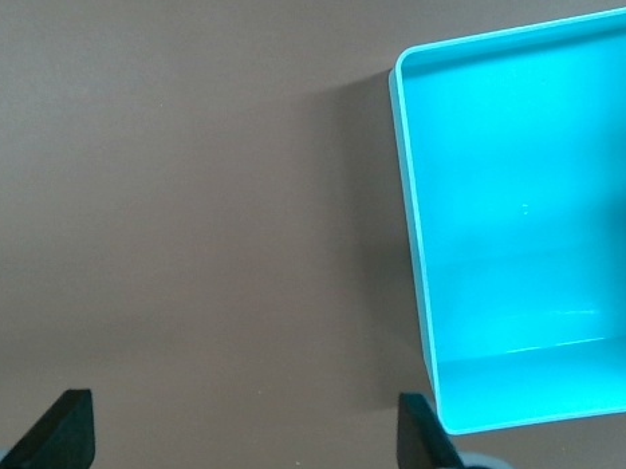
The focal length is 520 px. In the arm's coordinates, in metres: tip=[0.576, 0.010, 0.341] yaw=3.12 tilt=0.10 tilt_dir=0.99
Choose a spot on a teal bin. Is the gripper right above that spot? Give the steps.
Teal bin: pixel (554, 140)
Where the gripper would land: (289, 205)
Error right in the image ≈ 0.246 m
Error up in the image ≈ 0.059 m
Image right, in the arm's axes = (cos(yaw), sin(yaw)) = (cos(3.12), sin(3.12)) = (-1.000, 0.022)
Image up, in the arm's axes = (-sin(yaw), cos(yaw)) = (-0.022, -1.000)
Move = error right × image right + error up × image up = 0.246 × (-1.000, 0.022) + 0.059 × (-0.022, -1.000) = (-0.247, -0.054) m
New position = tip + move = (0.576, 0.010) + (-0.247, -0.054) = (0.329, -0.044) m
Distance to move = √((-0.247)² + (-0.054)²) = 0.253 m
Lined up (within 0.02 m)? 0.253 ≥ 0.02, so no
